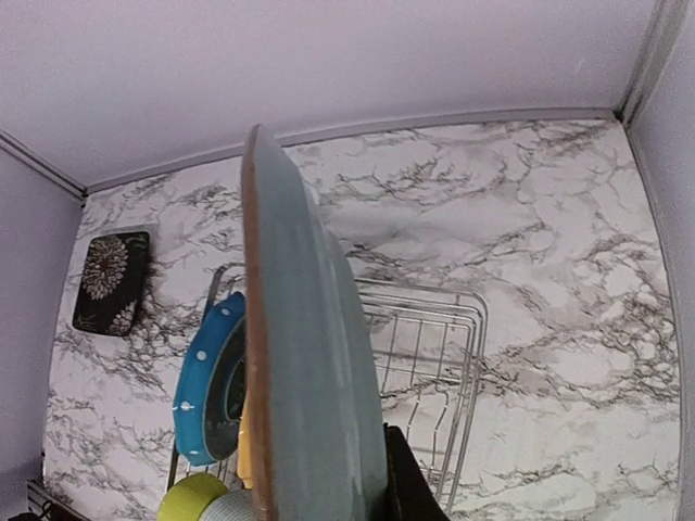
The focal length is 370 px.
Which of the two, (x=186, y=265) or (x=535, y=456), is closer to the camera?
(x=535, y=456)

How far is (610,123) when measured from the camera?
1.505ft

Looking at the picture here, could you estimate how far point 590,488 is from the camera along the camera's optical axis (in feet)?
1.034

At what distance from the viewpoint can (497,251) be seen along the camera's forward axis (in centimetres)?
45.1

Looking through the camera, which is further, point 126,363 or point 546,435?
point 126,363

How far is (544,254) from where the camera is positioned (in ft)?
1.415

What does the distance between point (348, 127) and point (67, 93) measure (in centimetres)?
50.9

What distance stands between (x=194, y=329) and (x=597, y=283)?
574 mm

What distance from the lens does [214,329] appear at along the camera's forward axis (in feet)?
1.049

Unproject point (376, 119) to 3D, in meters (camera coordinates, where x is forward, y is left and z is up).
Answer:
(0.576, -0.061, 0.222)

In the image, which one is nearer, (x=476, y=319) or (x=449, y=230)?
(x=476, y=319)

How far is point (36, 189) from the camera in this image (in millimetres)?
684

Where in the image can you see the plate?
[316,359]

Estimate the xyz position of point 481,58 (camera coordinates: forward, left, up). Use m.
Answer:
(0.441, -0.197, 0.275)

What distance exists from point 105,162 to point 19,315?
408mm

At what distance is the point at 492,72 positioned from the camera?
461 mm

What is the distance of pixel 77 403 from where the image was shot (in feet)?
1.857

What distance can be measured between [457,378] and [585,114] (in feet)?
1.486
